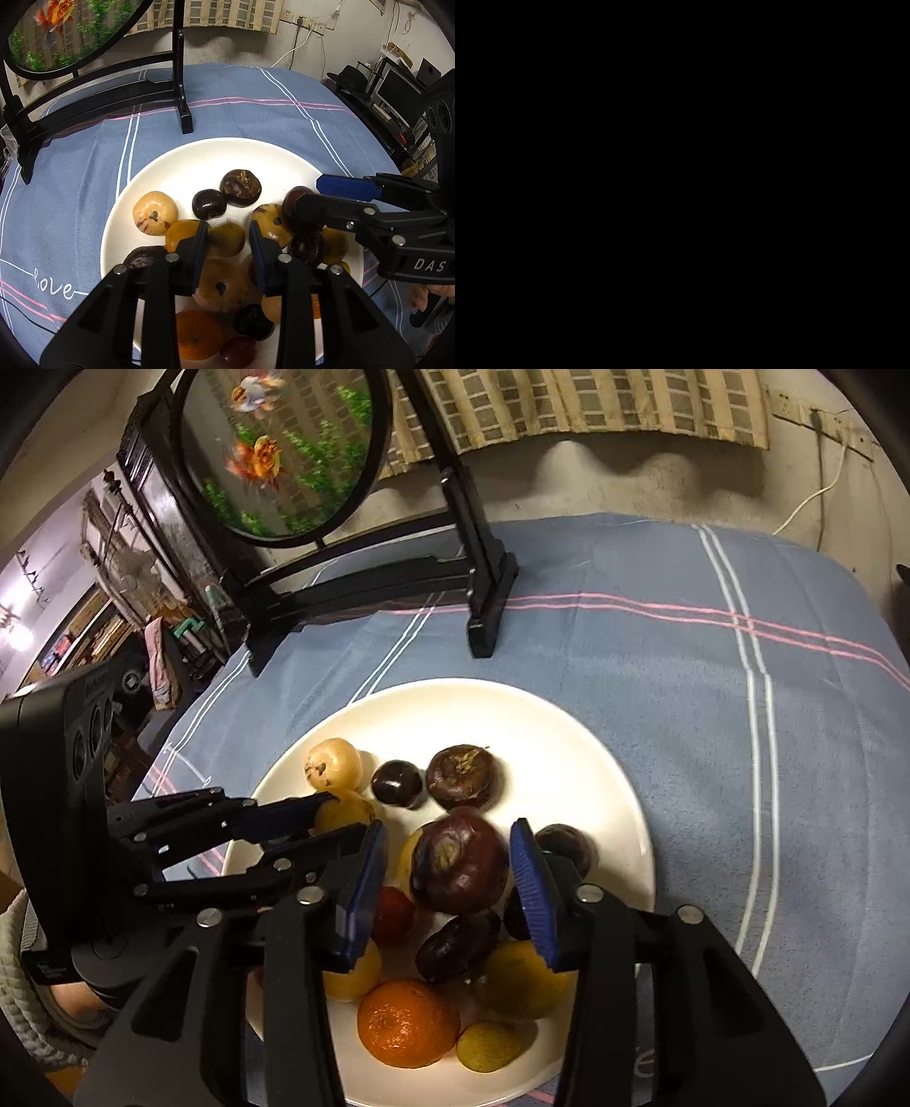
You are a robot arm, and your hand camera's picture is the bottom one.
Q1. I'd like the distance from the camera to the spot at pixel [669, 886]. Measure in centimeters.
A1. Close to 13.1 cm.

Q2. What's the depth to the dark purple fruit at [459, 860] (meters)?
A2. Around 0.118 m.

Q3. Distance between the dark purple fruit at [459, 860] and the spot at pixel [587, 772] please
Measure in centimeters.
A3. I'd say 8.3 cm.

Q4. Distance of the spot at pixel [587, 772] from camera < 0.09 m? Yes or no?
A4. No.

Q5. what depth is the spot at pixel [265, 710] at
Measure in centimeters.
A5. I'd say 35.6 cm.

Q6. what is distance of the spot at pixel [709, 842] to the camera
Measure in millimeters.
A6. It's 131 mm away.

